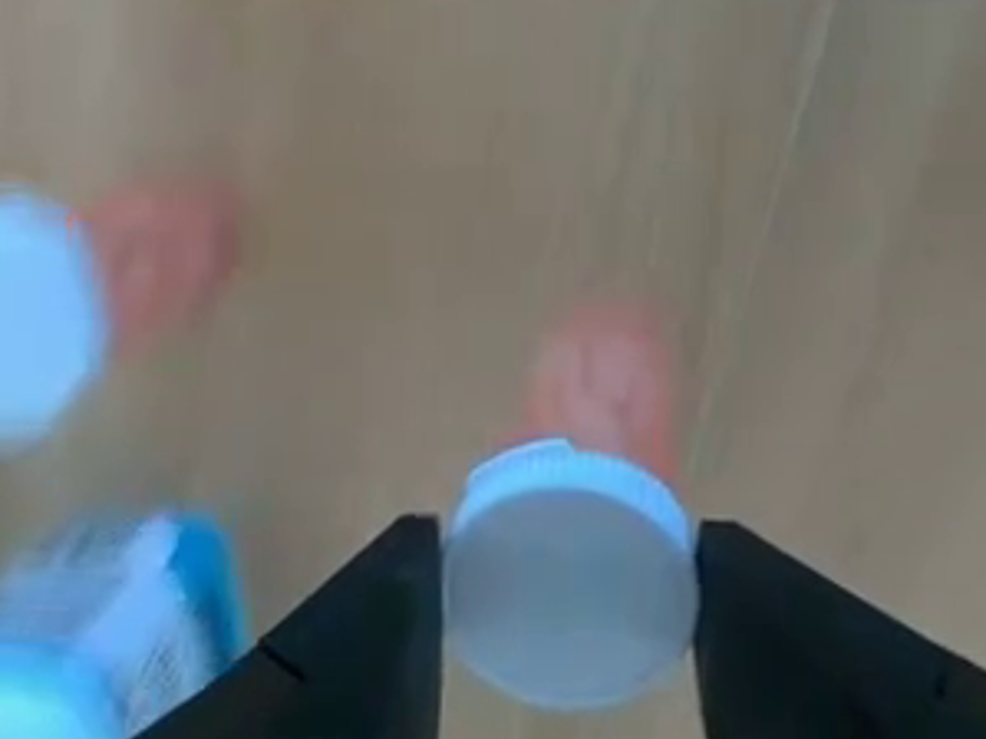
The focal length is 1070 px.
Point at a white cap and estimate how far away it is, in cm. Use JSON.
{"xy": [575, 598], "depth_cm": 10.3}
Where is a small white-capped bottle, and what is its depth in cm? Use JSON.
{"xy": [107, 631], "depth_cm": 16.0}
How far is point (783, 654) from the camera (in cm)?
8.0
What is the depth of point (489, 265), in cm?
18.1
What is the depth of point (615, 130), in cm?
17.1
